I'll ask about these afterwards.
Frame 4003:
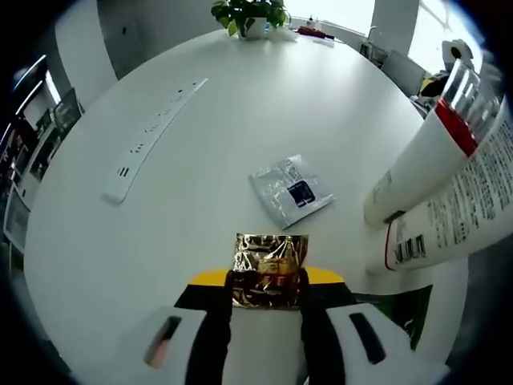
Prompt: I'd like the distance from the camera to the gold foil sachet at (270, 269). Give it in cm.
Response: 12.2 cm

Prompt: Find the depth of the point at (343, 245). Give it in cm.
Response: 13.2 cm

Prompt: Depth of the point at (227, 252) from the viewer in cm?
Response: 13.1 cm

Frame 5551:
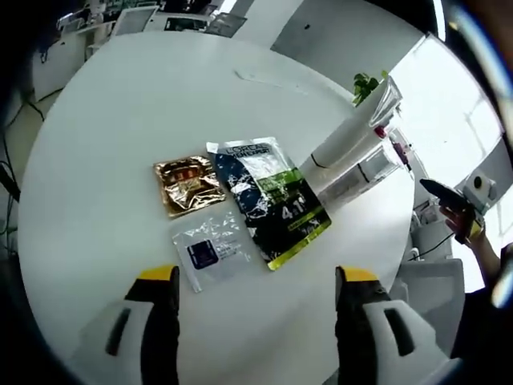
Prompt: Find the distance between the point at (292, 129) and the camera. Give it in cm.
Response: 30.3 cm

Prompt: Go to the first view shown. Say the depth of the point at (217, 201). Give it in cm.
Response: 15.3 cm

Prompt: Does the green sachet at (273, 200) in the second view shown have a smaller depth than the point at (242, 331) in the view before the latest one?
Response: no

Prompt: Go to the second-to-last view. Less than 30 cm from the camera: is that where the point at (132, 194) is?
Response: yes

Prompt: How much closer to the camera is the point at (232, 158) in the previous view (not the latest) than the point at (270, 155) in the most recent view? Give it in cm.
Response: 5.4 cm

